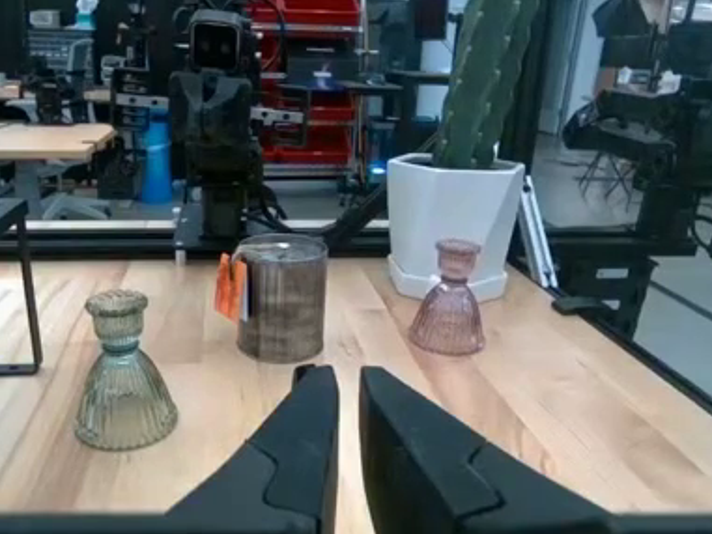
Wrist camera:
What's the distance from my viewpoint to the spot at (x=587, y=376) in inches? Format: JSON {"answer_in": 20.5}
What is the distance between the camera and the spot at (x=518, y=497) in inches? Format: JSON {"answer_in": 2.5}
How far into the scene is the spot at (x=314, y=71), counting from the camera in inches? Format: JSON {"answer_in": 190.9}
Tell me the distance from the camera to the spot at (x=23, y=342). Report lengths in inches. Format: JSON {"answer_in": 19.6}
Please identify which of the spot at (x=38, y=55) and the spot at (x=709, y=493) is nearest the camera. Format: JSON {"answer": "spot at (x=709, y=493)"}
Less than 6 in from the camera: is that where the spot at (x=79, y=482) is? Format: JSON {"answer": false}
